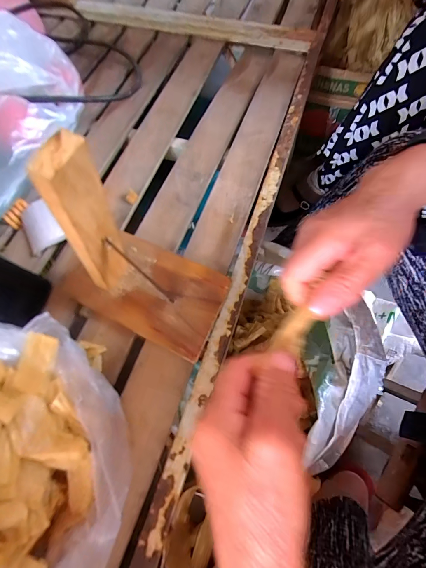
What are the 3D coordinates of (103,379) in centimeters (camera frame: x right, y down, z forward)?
(-10.7, 9.3, 28.4)

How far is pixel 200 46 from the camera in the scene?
56.2 centimetres

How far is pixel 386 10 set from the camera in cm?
63.1

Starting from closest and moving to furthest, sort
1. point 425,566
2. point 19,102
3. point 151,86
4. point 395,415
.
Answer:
1. point 425,566
2. point 19,102
3. point 151,86
4. point 395,415

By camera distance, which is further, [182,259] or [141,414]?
[182,259]

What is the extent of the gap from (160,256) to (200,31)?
1.702 feet

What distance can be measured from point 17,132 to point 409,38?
0.57m

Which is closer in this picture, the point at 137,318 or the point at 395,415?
the point at 137,318

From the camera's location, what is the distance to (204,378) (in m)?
0.30

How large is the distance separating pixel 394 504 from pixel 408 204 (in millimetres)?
366

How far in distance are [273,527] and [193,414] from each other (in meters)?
0.16

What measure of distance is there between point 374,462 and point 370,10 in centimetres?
91.5

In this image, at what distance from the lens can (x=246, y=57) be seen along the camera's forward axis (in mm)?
550

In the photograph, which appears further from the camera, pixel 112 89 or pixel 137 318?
pixel 112 89

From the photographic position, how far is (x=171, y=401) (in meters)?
0.29

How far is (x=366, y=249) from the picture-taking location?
0.626 feet

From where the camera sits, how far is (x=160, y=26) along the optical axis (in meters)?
0.59

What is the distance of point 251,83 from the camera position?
51.1 cm

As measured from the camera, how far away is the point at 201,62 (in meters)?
0.55

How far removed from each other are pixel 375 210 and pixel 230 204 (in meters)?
0.22

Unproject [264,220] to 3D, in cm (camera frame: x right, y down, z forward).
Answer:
(6.7, -8.3, 37.7)

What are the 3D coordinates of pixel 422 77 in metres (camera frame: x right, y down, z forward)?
(0.321, -0.317, 0.446)

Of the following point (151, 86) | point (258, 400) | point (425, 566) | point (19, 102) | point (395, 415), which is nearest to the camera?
point (258, 400)
